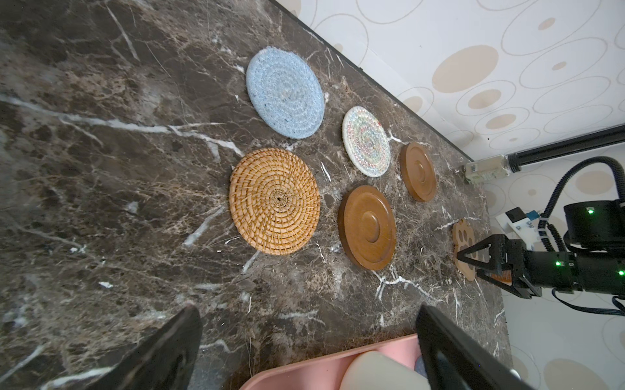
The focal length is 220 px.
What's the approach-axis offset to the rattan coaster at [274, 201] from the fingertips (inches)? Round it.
about 5 inches
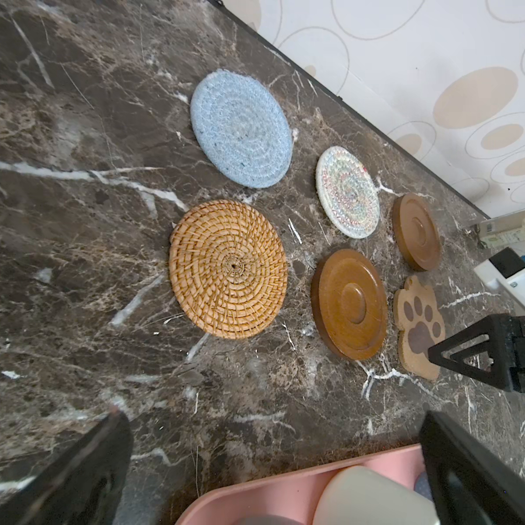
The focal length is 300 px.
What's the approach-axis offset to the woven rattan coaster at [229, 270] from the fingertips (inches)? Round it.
about 6 inches
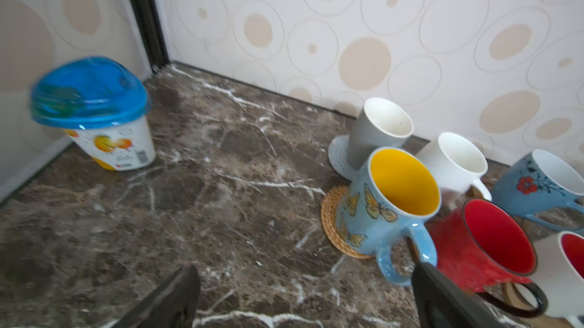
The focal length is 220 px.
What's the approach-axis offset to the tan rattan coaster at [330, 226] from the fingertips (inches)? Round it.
about 7 inches
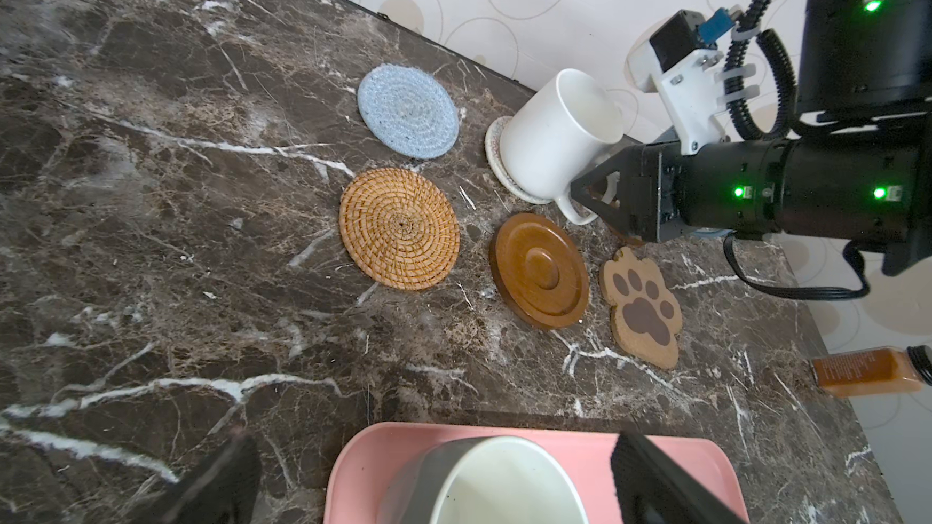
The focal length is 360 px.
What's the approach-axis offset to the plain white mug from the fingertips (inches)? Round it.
about 11 inches
